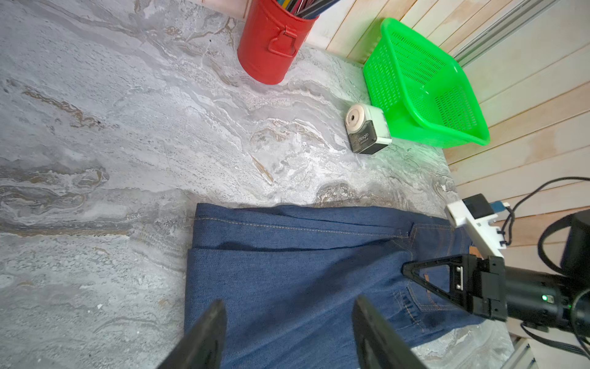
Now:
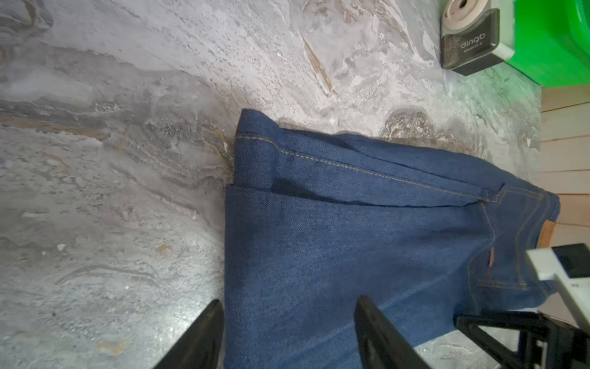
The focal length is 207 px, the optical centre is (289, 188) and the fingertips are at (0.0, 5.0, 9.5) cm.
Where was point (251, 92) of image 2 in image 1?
[220, 192]
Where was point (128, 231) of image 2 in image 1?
[141, 291]
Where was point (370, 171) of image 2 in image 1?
[299, 228]
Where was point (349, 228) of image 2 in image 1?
[283, 269]
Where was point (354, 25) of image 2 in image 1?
[284, 141]
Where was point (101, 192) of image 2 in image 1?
[126, 267]
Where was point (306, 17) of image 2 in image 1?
[252, 144]
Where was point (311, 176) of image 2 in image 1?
[255, 237]
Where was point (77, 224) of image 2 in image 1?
[110, 290]
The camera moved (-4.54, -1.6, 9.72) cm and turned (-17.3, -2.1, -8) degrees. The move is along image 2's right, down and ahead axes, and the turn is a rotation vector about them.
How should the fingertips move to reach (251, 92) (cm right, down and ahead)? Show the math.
In image 1: (220, 192)
Lens distortion: small, but non-square pixels can throw off triangulation
Depth by eye: about 16.6 cm
Right of the camera: about -3.1 cm
Down from the camera: about -7.2 cm
From the fingertips = (right, down, depth) - fingertips = (-3.1, -7.2, 16.6) - (0.0, 5.0, 9.5) = (-3.1, -12.2, 7.1) cm
Would closing now pinch that exact spot? no
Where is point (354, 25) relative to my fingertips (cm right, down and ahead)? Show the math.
In image 1: (284, 141)
Lens distortion: small
Corrected for the turn = (284, 141) rotated by (17.3, 2.1, 8) degrees = (304, 69)
Parallax in x = 304 - 354 = -50 px
Pixels from centre = 304 - 289 = 15 px
Depth = (focal length * move right - pixels from centre * move ahead) / parallax = (207 * (-4.54) - 15 * 9.72) / (-50) = (-939.78 - 145.8) / (-50) = -1085.58 / (-50) = 21.7 cm
Right of the camera: about 6.8 cm
Down from the camera: about -16.1 cm
From the fingertips = (right, down, depth) - fingertips = (6.8, -16.1, 21.7) - (0.0, 5.0, 9.5) = (6.8, -21.1, 12.2) cm
Would closing now pinch that exact spot? no
